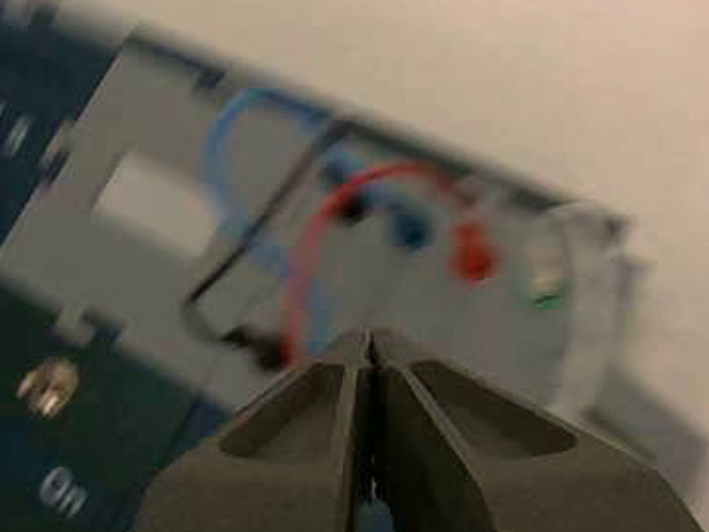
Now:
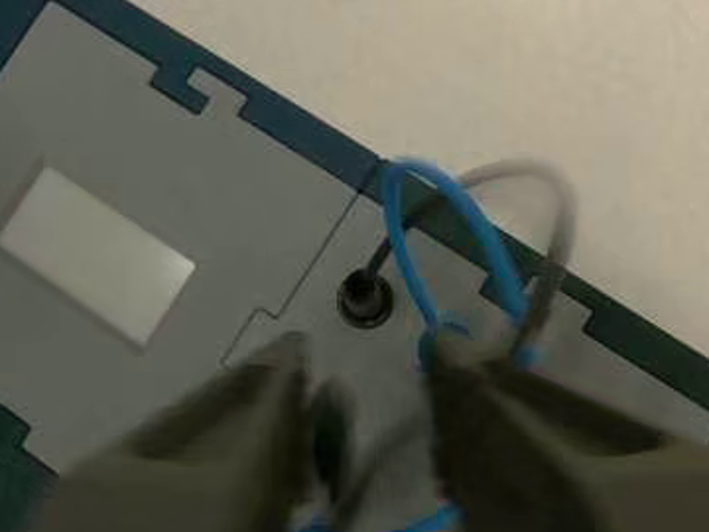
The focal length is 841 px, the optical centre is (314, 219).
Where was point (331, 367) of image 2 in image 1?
[329, 255]
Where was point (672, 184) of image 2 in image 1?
[599, 148]
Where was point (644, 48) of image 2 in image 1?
[565, 54]
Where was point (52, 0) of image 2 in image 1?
[123, 48]
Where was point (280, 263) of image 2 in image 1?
[288, 191]
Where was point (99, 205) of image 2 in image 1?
[162, 172]
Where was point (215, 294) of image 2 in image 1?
[245, 218]
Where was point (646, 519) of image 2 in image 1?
on the gripper
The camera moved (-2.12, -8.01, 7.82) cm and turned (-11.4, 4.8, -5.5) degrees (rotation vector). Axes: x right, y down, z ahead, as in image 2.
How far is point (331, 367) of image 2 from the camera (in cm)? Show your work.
Same point in image 1: (329, 255)
Lens distortion: small
Without the rotation = (329, 255) rotated by (11.4, -4.8, 5.5) degrees = (263, 84)
Parallax in y = 84 - 367 = -283 px
Pixels from centre = 84 - 219 = -135 px
Depth = (focal length × move down - pixels from centre × move ahead) / parallax = (841 × (-8.01) - (-135) × 7.82) / (-283) = (-6736.41 - (-1055.7)) / (-283) = -5680.71 / (-283) = 20.1 cm
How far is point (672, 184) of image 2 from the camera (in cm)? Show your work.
Same point in image 1: (599, 148)
Lens distortion: small
Without the rotation = (599, 148) rotated by (11.4, -4.8, 5.5) degrees = (544, 4)
Parallax in y = 4 - 184 = -180 px
Pixels from centre = 4 - 219 = -215 px
Depth = (focal length × move down - pixels from centre × move ahead) / parallax = (841 × (-8.01) - (-215) × 7.82) / (-180) = (-6736.41 - (-1681.3)) / (-180) = -5055.11 / (-180) = 28.1 cm
